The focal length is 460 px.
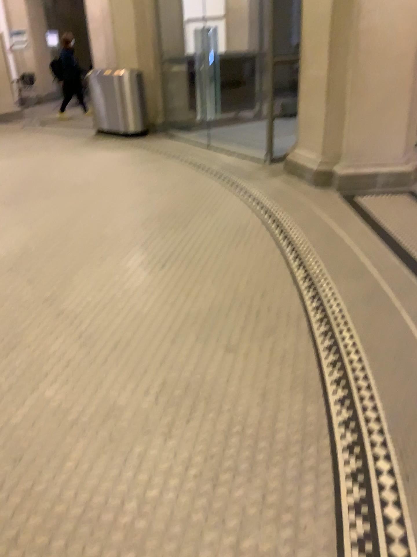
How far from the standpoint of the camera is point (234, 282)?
9.27 feet

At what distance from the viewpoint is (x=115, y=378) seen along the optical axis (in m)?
2.07

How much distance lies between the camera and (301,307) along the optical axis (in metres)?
2.56

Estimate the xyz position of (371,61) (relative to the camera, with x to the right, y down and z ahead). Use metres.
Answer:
(1.44, -1.85, 4.03)

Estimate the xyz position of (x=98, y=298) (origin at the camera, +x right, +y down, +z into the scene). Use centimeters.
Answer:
(-65, 15, 273)

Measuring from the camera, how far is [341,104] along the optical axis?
14.0 ft

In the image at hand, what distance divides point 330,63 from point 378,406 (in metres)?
3.47

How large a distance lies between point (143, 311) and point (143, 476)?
1111mm

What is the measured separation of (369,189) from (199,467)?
11.5 ft

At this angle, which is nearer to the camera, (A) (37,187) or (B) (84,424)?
(B) (84,424)

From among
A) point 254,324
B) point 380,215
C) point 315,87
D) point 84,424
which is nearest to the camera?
point 84,424

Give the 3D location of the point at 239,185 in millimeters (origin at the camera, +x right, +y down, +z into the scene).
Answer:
(320, -892, 4703)

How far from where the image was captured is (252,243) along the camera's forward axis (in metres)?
3.35

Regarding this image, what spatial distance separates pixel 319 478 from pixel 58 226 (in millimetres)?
3022

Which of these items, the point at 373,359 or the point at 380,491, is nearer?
the point at 380,491

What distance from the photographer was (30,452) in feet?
5.61

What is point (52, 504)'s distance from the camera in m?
1.51

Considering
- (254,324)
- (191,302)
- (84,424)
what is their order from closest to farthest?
(84,424)
(254,324)
(191,302)

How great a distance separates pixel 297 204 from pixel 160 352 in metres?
2.36

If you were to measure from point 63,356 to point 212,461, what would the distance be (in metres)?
0.97

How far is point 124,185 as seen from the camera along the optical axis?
4.92 metres

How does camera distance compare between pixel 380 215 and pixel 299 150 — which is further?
pixel 299 150

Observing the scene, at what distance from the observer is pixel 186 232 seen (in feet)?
11.8
